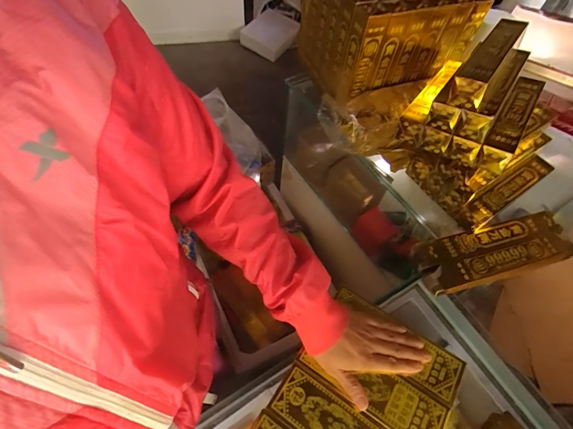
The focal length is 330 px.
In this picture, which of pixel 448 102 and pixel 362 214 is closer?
pixel 448 102

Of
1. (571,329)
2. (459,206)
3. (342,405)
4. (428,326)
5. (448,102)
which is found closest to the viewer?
(342,405)

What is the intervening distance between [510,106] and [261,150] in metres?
0.66

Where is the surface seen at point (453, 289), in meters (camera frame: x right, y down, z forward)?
(0.265, 0.119, 0.523)

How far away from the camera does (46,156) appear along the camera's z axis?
17.3 centimetres

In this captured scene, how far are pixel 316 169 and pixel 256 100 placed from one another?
123.7cm

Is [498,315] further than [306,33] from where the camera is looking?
Yes

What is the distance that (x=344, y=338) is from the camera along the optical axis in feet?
1.36

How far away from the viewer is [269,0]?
94.05 inches

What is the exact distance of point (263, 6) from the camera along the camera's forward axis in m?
2.44

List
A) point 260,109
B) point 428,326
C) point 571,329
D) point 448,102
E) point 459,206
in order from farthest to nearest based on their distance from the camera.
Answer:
point 260,109 > point 571,329 > point 459,206 > point 428,326 > point 448,102

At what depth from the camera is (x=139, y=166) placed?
0.704 feet

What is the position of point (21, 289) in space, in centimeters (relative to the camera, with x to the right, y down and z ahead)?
(-13.2, 3.8, 16.7)

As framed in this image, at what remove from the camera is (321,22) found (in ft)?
2.20

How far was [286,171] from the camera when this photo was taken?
1023mm

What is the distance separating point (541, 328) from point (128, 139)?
175.0cm

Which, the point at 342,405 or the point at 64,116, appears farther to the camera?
the point at 342,405

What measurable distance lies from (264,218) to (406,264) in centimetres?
56.1

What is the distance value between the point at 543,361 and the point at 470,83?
138.4 centimetres

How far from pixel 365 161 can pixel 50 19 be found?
23.05 inches

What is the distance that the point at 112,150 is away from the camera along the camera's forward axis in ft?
0.65

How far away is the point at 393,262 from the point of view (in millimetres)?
845

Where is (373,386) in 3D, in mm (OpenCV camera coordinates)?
(112, 221, 426)
